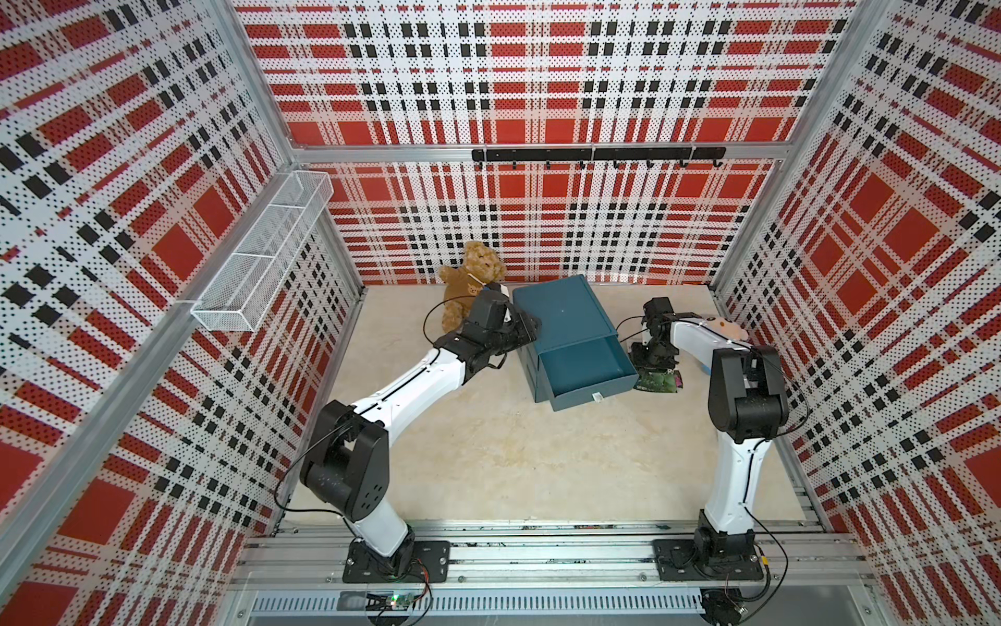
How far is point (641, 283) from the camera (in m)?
1.270
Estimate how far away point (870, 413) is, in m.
0.737
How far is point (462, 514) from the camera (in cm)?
80.9
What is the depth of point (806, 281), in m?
0.903
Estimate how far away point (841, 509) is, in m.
0.809
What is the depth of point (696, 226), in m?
1.117
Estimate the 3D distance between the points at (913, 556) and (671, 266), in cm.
84.5
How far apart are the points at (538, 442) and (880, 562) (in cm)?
68.6
